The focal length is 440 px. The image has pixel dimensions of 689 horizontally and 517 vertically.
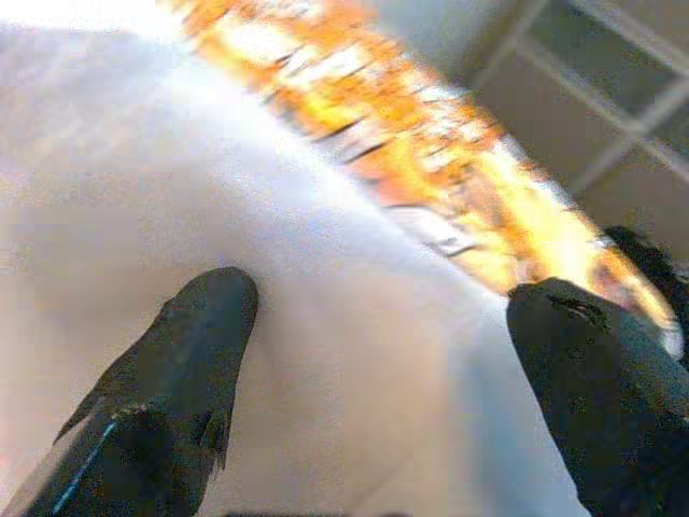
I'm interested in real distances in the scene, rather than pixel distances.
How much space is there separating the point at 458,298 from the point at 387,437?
0.042 metres

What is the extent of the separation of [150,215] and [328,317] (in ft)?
0.176

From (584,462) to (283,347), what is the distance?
63 millimetres

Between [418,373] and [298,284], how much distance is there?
3.6 cm

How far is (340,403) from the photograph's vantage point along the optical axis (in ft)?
0.320

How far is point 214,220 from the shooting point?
0.115 metres

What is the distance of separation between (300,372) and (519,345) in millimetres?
50

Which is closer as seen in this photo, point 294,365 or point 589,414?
point 589,414

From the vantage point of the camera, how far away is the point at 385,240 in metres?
0.125

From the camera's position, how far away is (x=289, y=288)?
109 mm

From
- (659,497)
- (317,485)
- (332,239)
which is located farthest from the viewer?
(332,239)

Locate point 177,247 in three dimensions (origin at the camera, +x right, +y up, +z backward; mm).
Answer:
(-43, 3, -111)

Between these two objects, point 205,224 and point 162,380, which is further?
point 205,224

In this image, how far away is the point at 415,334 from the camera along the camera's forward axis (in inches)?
4.30

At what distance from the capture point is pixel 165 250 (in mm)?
110

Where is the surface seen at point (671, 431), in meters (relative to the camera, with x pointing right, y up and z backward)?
(0.043, -0.023, -0.059)

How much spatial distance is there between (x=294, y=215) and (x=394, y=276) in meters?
0.032

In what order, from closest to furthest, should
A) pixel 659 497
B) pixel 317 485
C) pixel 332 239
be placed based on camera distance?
pixel 659 497
pixel 317 485
pixel 332 239

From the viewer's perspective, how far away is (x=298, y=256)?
115 mm

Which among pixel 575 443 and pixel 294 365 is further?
pixel 294 365

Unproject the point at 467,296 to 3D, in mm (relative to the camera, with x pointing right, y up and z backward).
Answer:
(33, -10, -121)

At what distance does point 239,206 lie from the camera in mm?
119

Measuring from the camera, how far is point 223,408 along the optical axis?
7.9cm
